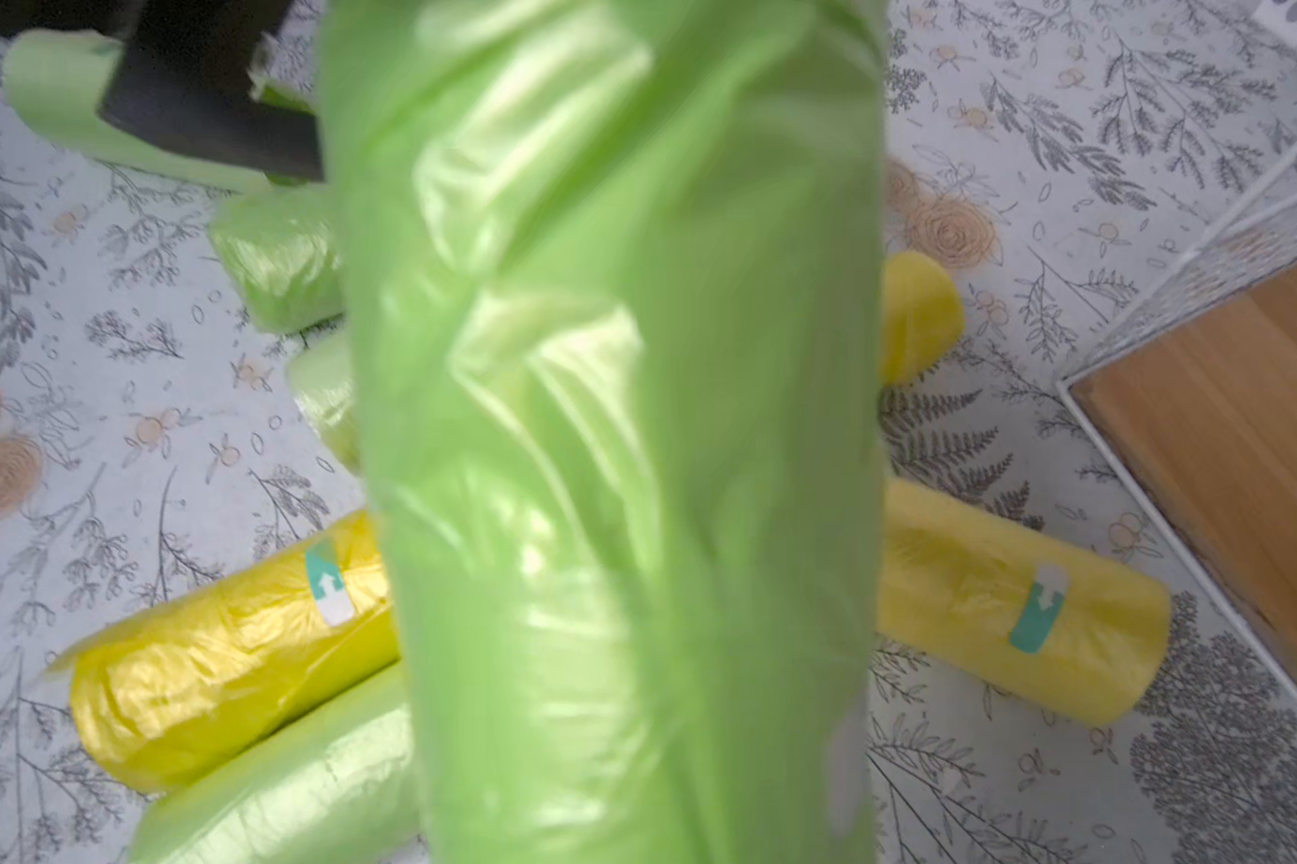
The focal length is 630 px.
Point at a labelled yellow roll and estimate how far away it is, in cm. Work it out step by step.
Location: (1017, 606)
Opposite edges: (981, 677), (1040, 534)
Size in the image = sqrt((1040 - 981)**2 + (677 - 534)**2) = 155 px
True size ~ 4.9 cm
Distance = focal length * true size / size in the image = 630 * 4.9 / 155 = 19.9 cm
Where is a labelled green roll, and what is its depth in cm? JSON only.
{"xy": [269, 228], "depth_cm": 26.6}
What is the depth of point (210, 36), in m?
0.12
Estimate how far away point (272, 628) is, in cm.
20.3
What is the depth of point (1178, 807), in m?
0.22
